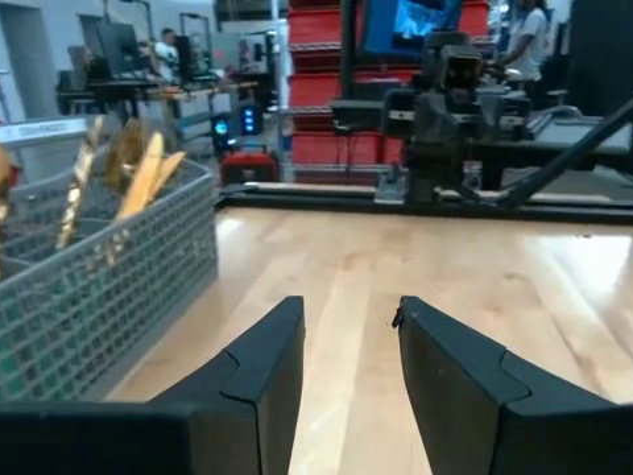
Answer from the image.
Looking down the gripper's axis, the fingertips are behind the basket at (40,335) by 13.3 centimetres.
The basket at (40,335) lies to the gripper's left.
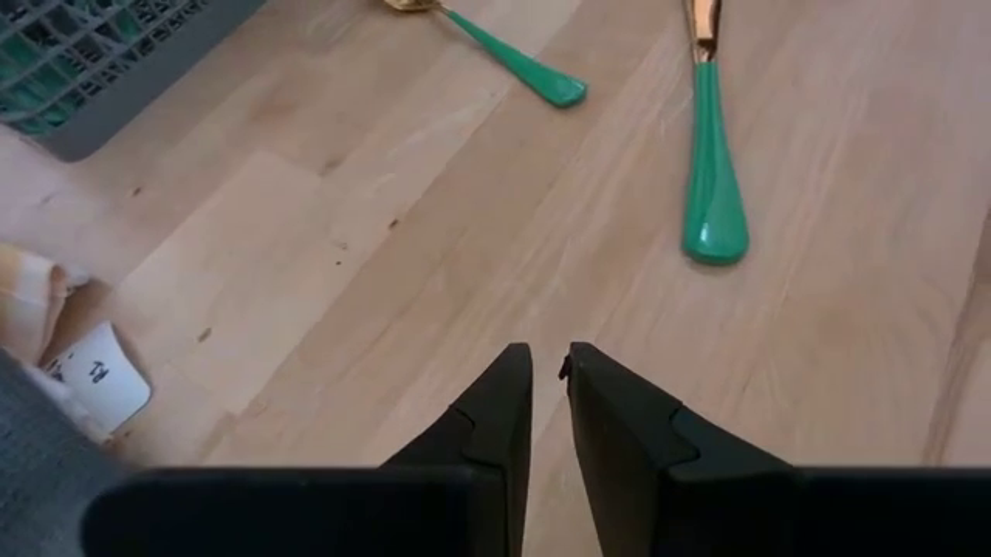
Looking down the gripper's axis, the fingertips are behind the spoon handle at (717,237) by 7.7 centimetres.
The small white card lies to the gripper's left.
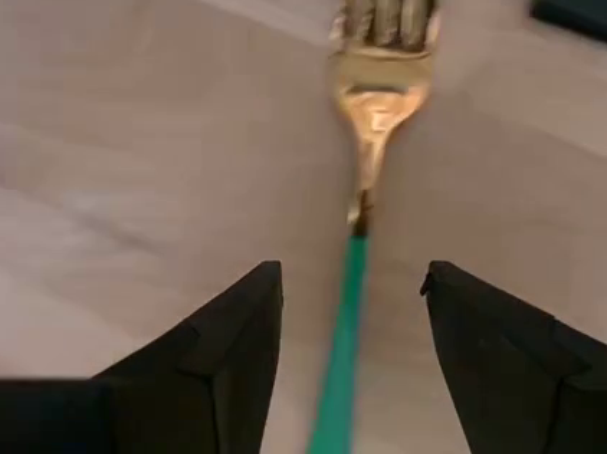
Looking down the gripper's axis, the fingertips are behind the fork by 3.5 centimetres.
